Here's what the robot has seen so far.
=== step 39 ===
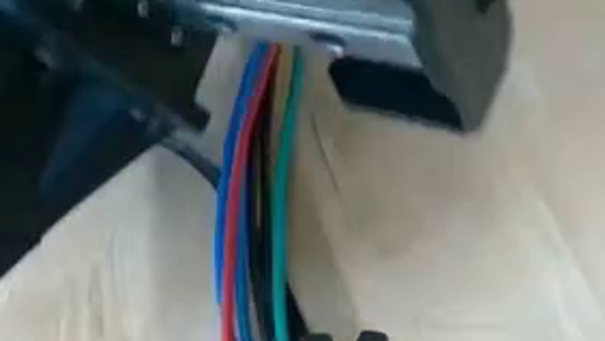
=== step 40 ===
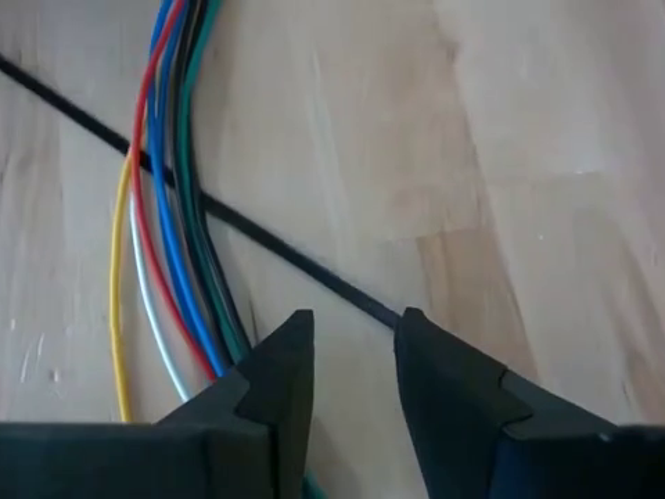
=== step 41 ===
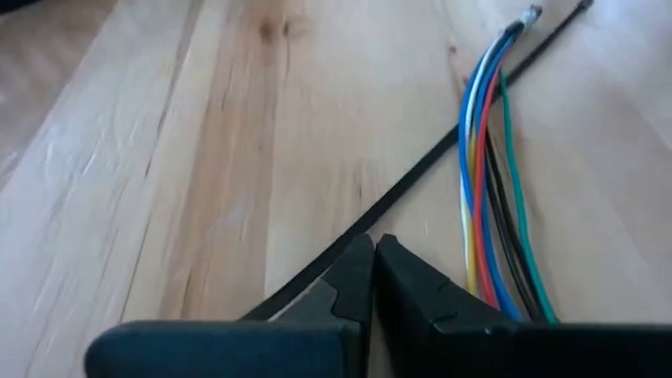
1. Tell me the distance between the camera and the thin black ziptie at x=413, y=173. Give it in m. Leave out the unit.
0.121
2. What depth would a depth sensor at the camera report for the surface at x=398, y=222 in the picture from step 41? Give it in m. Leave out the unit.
0.111
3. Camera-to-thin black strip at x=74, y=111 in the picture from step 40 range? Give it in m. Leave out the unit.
0.140
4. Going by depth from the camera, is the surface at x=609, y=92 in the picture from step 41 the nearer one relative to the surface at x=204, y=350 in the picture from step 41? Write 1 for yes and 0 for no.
0
